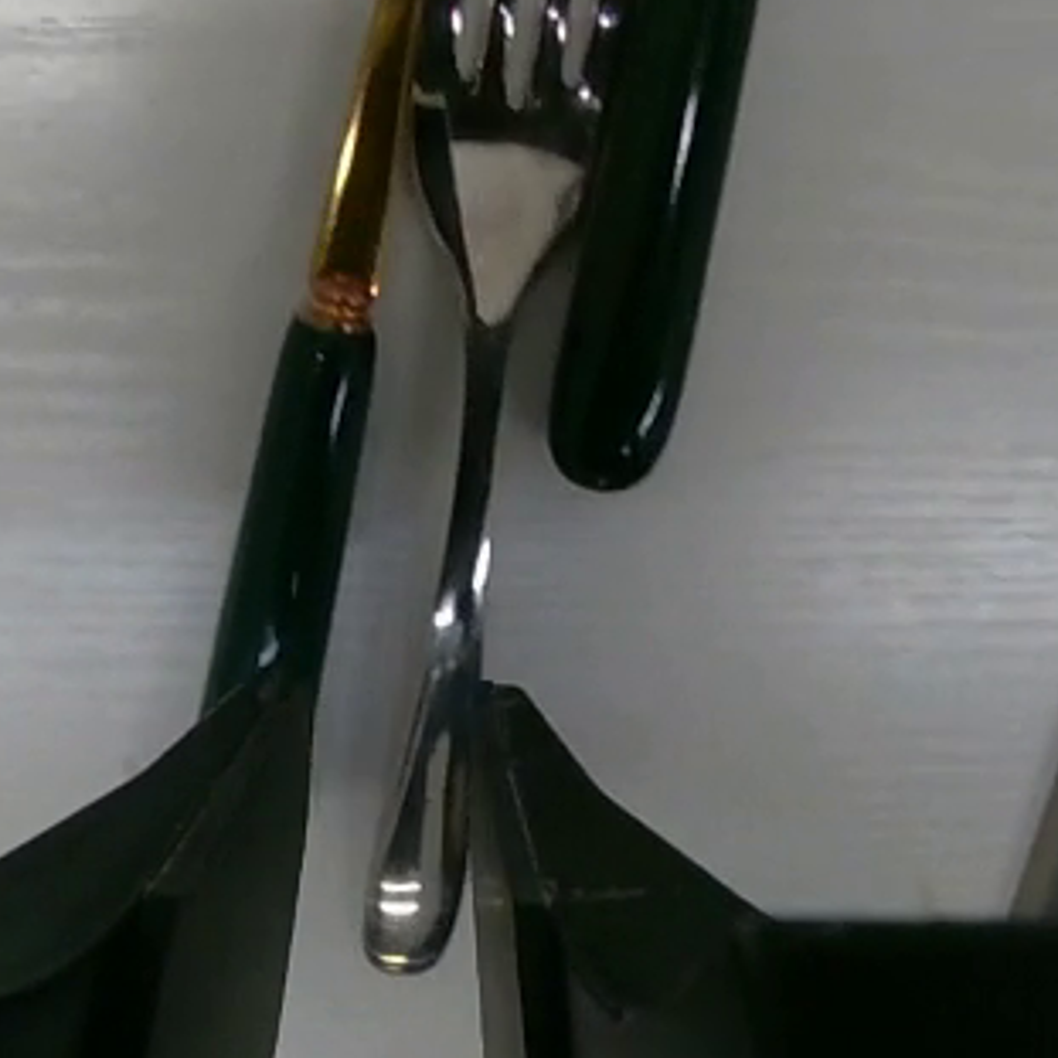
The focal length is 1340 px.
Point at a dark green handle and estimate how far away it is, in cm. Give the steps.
Pixel: (280, 597)
Endpoints: (245, 513), (345, 534)
Span in pixels = √((345 - 245)² + (534 - 513)²) = 102 px
True span ≈ 1.2 cm
Depth = focal length × true span / span in pixels = 1340 × 1.2 / 102 = 15.8 cm
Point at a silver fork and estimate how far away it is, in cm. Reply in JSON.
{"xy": [498, 151], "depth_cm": 14.4}
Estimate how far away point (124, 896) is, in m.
0.084
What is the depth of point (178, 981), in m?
0.086
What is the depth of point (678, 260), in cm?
14.4
